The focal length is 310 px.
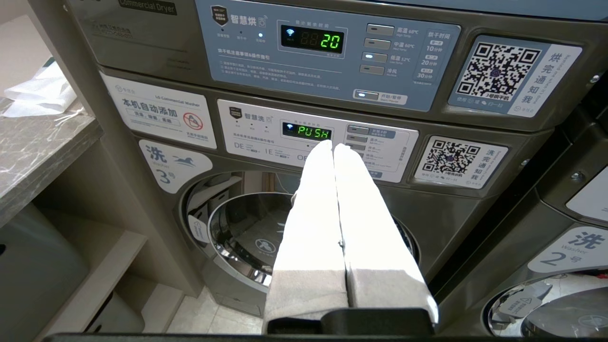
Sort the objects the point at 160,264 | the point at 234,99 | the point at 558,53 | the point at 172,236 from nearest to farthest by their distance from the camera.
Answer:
the point at 558,53, the point at 234,99, the point at 172,236, the point at 160,264

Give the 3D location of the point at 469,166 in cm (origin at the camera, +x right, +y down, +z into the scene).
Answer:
(23.1, -1.3, 43.8)

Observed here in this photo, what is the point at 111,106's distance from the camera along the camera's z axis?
21.95 inches

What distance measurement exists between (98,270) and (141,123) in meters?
0.538

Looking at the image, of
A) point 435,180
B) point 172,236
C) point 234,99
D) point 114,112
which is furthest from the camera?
point 172,236

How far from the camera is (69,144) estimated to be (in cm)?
52.5

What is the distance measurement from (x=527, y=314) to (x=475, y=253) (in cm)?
18.7

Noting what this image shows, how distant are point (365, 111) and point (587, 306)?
0.650 metres

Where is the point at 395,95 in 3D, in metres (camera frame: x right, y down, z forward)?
(0.108, -0.095, 0.369)

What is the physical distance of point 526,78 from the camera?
33.2 centimetres

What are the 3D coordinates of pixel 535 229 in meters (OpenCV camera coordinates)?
(0.382, 0.090, 0.513)

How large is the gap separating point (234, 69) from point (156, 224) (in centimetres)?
56.3

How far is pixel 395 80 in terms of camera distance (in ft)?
1.168

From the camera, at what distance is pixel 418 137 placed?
414 millimetres

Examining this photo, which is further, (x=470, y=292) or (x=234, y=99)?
(x=470, y=292)

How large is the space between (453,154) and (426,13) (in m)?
0.201

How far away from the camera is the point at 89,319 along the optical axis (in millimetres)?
762

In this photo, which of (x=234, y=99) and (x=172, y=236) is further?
(x=172, y=236)

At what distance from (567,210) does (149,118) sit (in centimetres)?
65.5

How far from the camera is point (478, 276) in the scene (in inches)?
26.07

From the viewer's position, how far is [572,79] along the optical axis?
1.073ft

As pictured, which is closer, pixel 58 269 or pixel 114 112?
pixel 114 112

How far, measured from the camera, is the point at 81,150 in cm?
54.8
